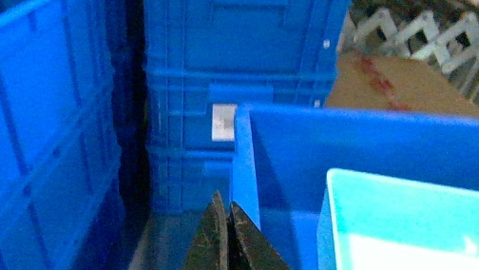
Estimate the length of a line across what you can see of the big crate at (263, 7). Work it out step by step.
Physical size ≈ 29.1 cm
Edge pixels: (144, 5), (347, 10)
Size in pixels = √((347 − 144)² + (10 − 5)²) = 203 px
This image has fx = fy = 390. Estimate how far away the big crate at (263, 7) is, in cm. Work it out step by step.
Depth = focal length × physical size / size in pixels = 390 × 29.1 / 203 = 55.9 cm
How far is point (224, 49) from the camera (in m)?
0.580
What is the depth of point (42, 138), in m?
0.406
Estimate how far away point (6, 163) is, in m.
0.345
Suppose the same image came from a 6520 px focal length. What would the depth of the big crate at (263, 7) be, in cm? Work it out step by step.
Depth = focal length × physical size / size in pixels = 6520 × 29.1 / 203 = 934.6 cm
